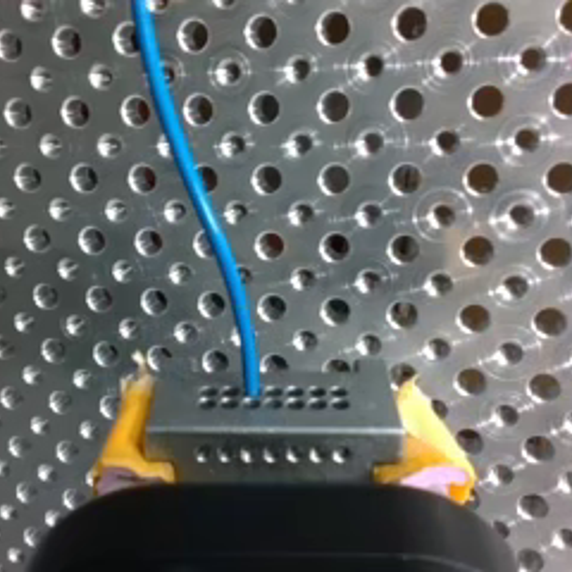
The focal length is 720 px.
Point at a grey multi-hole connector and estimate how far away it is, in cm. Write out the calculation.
Pixel: (313, 432)
Endpoints: (148, 421), (399, 421)
Size in the image = 399 − 148 = 251 px
Actual size ≈ 4.3 cm
Distance from the camera = focal length × actual size ÷ size in the image = 720 × 4.3 ÷ 251 = 12.3 cm
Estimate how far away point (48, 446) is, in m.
0.266
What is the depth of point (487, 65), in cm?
18.5
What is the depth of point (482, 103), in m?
0.190
